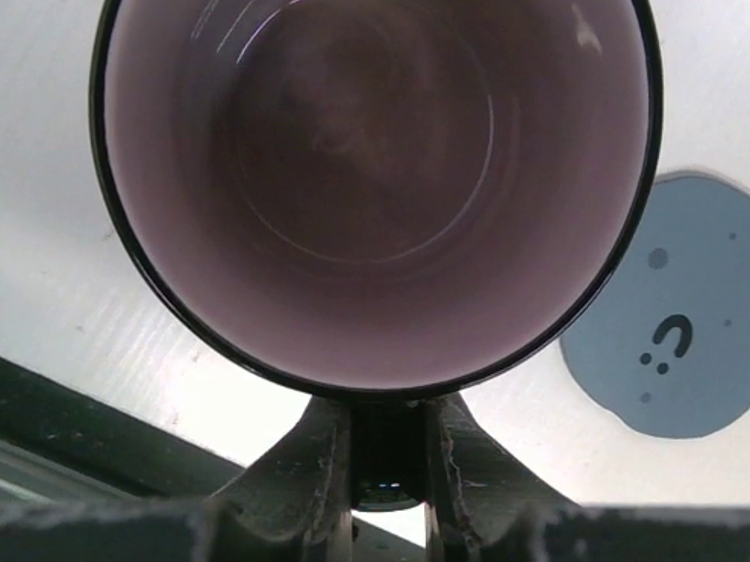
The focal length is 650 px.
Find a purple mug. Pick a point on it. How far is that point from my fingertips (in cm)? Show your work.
Where the fingertips would meet: pixel (393, 386), depth ≈ 14.9 cm
Purple mug: pixel (376, 103), depth ≈ 15.0 cm
Forward = object depth - fingertip depth = 15.0 - 14.9 = 0.1 cm
Right of the fingertips ≈ -0.4 cm
Down from the fingertips ≈ -6.5 cm
Distance = √(forward² + right² + down²) = √(0.1² + (-0.4)² + (-6.5)²) = 6.5 cm
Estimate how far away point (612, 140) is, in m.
0.114
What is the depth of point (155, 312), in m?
0.189
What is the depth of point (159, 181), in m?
0.110
